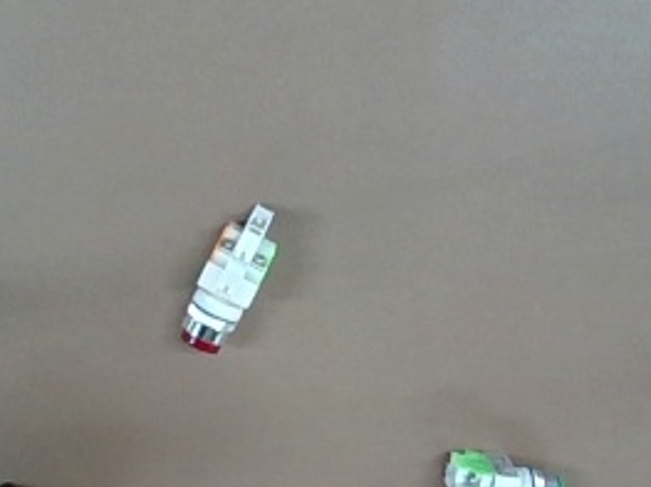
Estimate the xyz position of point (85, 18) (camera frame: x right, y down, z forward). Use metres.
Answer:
(-0.127, -0.118, 0.513)

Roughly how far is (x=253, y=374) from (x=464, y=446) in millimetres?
130

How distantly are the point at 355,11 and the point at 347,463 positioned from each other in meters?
0.25

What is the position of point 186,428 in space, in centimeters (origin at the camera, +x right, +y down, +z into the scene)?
(-8.1, 10.8, 54.9)

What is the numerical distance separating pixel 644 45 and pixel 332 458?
0.936ft

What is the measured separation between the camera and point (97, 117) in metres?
0.52

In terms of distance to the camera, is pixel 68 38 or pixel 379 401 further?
pixel 379 401

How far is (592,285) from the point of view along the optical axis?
541 millimetres

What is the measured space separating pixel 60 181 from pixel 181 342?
111 millimetres

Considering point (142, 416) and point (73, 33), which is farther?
point (142, 416)

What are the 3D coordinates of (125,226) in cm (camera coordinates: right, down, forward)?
(-11.1, -0.9, 53.0)

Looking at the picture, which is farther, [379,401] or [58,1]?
[379,401]

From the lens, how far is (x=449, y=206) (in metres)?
0.53

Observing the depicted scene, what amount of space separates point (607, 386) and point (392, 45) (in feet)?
0.75

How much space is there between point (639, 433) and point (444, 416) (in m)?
0.12

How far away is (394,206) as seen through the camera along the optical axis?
1.745 ft

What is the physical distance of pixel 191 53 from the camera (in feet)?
1.70

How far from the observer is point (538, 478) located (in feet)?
1.75

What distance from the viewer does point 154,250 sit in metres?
0.53

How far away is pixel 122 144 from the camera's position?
523 millimetres

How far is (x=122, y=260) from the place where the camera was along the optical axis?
0.53 m
